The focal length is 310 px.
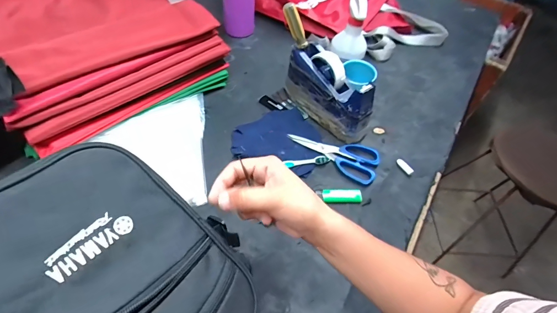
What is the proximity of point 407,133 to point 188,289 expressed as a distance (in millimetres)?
558

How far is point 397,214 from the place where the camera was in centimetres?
53.6

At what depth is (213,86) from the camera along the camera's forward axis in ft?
2.238

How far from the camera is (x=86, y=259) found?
0.751 feet

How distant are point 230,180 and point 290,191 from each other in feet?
0.205

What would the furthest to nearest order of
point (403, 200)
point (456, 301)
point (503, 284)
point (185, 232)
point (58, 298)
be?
1. point (503, 284)
2. point (403, 200)
3. point (456, 301)
4. point (185, 232)
5. point (58, 298)

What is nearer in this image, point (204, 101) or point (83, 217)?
point (83, 217)

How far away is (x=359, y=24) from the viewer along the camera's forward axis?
644 millimetres

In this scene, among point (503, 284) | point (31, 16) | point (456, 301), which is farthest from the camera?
point (503, 284)

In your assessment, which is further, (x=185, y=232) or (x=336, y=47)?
(x=336, y=47)

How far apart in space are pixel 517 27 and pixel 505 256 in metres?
0.980

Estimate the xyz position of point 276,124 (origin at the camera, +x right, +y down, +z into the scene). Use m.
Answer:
(-0.005, -0.064, 0.637)

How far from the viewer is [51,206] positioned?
0.730 feet

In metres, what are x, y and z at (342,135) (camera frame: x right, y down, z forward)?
(0.126, -0.041, 0.623)

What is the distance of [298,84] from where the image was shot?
0.649m

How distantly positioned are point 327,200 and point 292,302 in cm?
17.3

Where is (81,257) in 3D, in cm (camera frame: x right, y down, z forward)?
(-14.3, 7.3, 22.8)

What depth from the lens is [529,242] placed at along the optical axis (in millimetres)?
1220

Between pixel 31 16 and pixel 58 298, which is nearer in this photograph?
pixel 58 298

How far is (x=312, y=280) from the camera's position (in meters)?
0.464

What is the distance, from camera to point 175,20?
617 mm

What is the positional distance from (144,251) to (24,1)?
66.2cm

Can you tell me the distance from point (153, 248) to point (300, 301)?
26.1 cm
